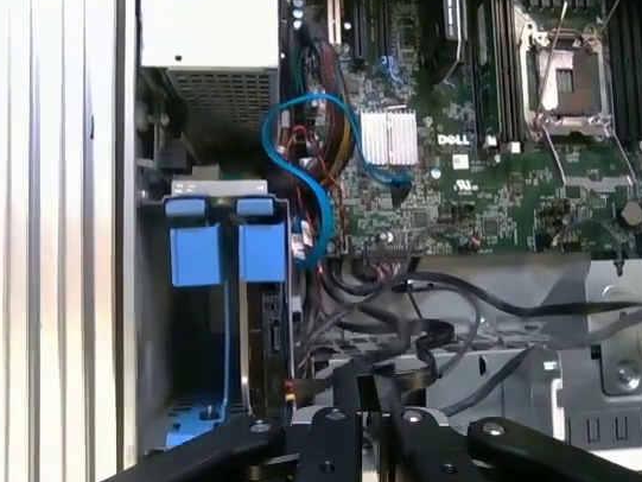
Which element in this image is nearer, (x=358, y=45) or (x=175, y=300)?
(x=175, y=300)

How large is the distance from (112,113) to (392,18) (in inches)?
9.22

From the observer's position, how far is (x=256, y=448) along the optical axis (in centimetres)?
9.4

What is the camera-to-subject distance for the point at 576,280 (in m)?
0.305

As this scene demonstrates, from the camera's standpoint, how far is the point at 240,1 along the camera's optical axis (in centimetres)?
21.7

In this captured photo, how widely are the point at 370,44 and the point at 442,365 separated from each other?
0.251m

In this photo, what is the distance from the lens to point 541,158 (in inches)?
15.15

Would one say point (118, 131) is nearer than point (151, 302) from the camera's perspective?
Yes

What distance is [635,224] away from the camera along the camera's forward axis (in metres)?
0.386

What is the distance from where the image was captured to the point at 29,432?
0.335 meters

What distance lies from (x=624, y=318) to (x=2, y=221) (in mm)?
419

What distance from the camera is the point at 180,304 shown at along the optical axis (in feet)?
1.002

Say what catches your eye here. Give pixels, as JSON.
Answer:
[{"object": "blue cable", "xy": [322, 201]}, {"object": "black wire", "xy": [425, 338]}]

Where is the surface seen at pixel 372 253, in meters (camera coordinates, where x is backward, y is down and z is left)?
(-0.359, 0.009, -0.039)

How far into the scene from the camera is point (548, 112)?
1.262 feet

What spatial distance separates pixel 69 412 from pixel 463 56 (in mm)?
406

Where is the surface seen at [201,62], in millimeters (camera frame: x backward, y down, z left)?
(-212, -81, 54)

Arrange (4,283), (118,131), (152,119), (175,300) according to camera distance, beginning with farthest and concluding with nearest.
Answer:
(4,283)
(175,300)
(152,119)
(118,131)
